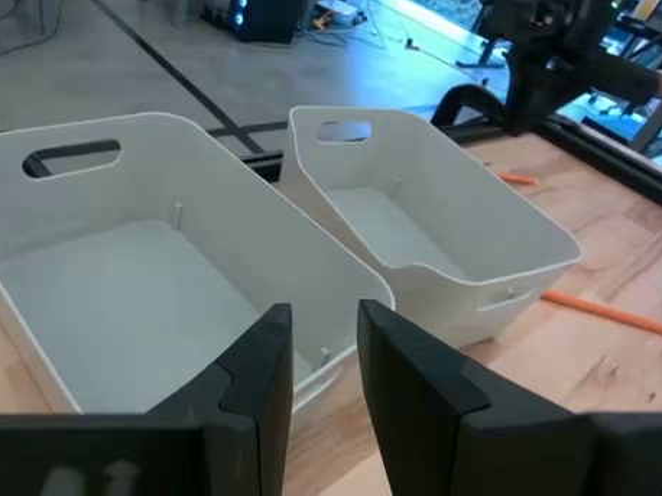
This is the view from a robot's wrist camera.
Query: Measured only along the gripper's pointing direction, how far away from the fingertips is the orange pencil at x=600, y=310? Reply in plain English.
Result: In the pointing direction, the distance still to close between the jaws and the orange pencil at x=600, y=310 is 10 in.
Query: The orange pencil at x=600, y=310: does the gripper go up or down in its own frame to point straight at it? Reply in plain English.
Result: In the gripper's own frame, pointing straight at the orange pencil at x=600, y=310 requires the gripper to move down.
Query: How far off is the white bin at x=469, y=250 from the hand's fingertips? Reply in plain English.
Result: The white bin at x=469, y=250 lies roughly 13 in from the fingertips.
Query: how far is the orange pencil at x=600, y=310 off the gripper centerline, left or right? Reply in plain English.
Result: Taken left-right from the claw, the orange pencil at x=600, y=310 is located 10 in right.
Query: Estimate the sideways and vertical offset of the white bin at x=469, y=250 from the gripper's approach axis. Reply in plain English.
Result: In the gripper frame, pointing the fingers straight at the white bin at x=469, y=250 calls for a shift of 6 in right and 3 in down.
